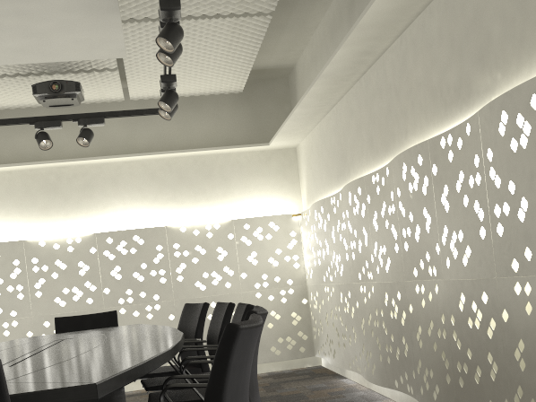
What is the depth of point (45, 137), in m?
5.268
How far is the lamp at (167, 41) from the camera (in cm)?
364.7
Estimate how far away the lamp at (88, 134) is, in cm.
539.4
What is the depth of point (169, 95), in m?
4.525
